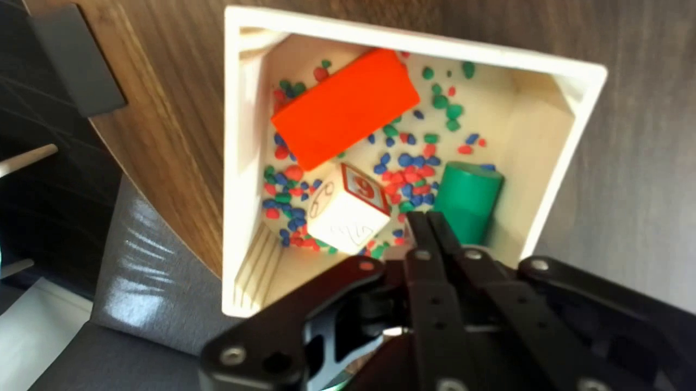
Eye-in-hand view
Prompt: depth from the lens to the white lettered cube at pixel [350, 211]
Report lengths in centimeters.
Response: 19.7 cm

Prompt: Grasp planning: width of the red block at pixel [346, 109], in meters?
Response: 0.031 m

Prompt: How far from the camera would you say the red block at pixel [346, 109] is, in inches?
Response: 6.7 in

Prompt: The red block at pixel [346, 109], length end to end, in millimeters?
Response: 60 mm

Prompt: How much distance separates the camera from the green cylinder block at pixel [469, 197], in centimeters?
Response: 20.2 cm

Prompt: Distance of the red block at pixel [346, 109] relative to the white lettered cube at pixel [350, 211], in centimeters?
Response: 5.2 cm

